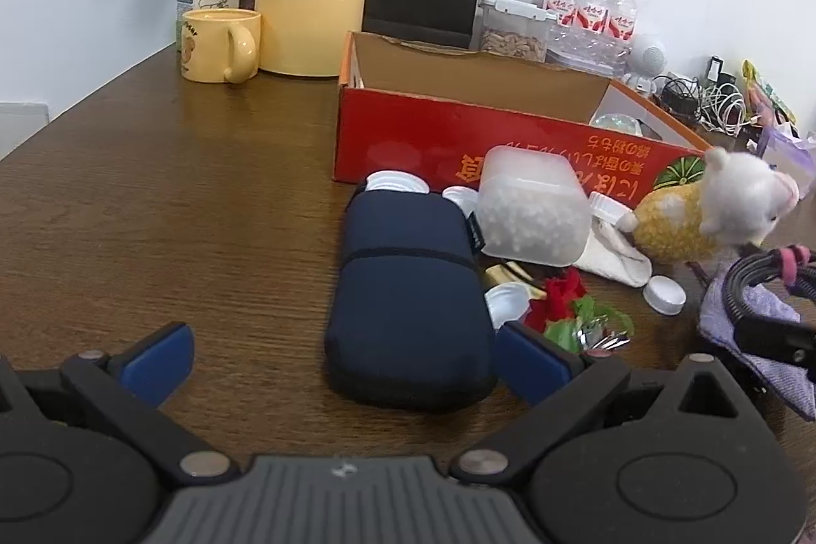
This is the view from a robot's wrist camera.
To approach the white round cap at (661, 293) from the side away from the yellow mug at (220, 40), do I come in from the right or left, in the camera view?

right

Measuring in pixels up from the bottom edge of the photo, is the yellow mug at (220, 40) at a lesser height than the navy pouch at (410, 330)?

no

